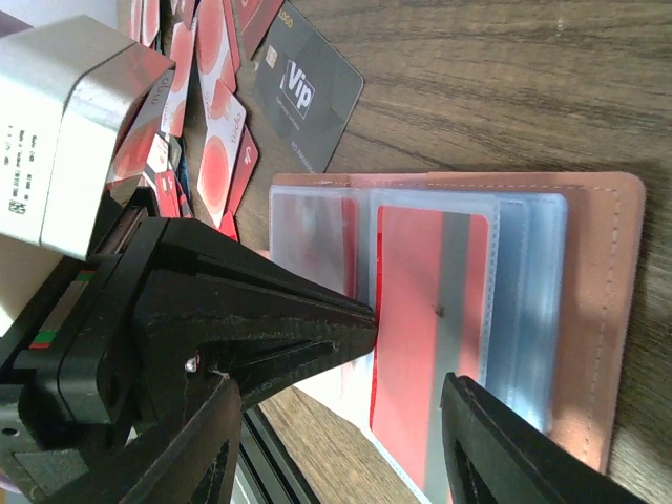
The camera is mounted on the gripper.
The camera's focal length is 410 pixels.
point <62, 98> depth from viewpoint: 0.075 meters
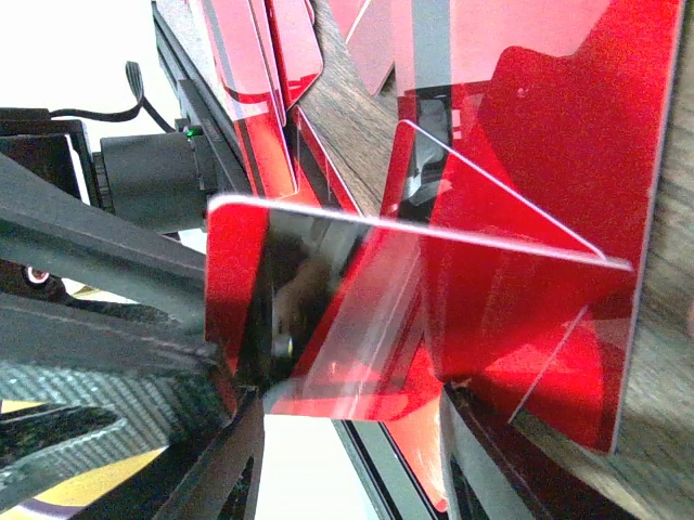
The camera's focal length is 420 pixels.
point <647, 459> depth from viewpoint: 0.061 meters
